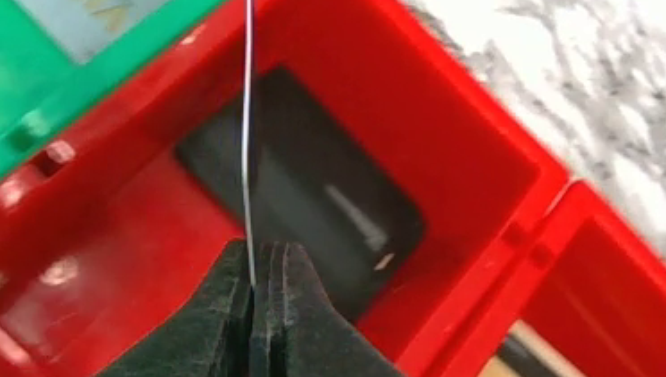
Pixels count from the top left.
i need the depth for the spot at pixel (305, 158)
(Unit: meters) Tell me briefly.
The spot at pixel (305, 158) sits about 0.307 m away.
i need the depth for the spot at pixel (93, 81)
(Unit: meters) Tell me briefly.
The spot at pixel (93, 81) sits about 0.214 m away.
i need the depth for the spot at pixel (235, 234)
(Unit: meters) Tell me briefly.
The spot at pixel (235, 234) sits about 0.295 m away.
